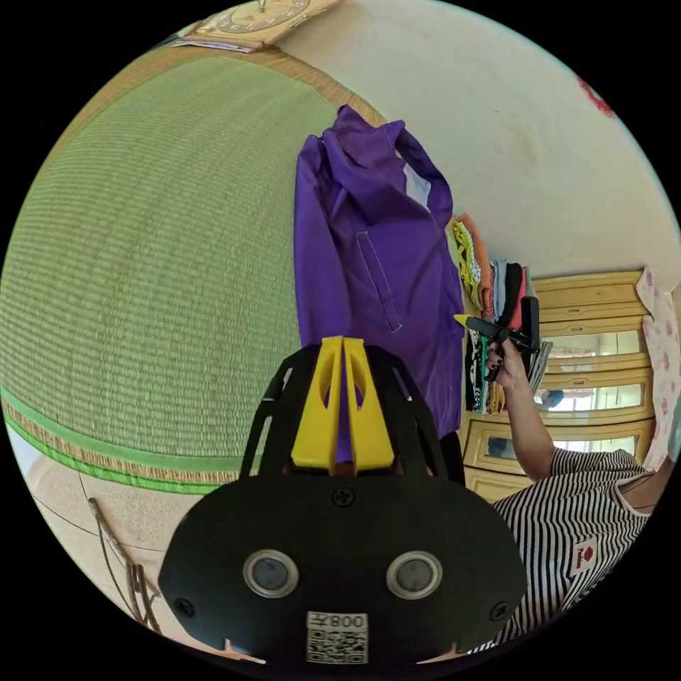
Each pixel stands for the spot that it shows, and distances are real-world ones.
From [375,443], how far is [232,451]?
168mm

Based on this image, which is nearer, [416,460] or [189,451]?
[416,460]

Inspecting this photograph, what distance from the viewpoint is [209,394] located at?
0.157 m

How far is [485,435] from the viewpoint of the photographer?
4.009 feet

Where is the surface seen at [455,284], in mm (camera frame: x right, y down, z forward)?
(349, -194, 544)

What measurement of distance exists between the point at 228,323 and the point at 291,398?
135mm

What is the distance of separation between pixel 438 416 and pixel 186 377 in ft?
1.634

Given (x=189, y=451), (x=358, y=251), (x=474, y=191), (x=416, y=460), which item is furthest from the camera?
(x=474, y=191)

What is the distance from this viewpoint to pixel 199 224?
150 mm

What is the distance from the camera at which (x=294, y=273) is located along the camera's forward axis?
8.71 inches

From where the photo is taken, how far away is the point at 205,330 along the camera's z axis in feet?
0.523

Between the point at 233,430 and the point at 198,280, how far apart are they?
15.0 cm

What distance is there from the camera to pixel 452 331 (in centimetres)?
52.7

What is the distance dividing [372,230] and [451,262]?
1.270 ft

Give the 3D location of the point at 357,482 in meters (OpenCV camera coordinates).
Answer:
(0.004, 0.040, 0.050)

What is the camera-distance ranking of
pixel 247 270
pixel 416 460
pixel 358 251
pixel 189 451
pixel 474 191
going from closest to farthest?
1. pixel 416 460
2. pixel 189 451
3. pixel 247 270
4. pixel 358 251
5. pixel 474 191

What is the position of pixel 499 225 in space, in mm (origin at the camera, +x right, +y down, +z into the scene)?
(800, -618, 709)

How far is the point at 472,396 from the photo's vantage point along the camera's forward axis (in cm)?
64.7

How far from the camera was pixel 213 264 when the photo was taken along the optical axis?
16.4 centimetres

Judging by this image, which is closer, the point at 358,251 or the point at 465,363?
the point at 358,251

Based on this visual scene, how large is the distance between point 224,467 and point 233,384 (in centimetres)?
8.6

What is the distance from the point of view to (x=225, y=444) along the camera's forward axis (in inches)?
6.25
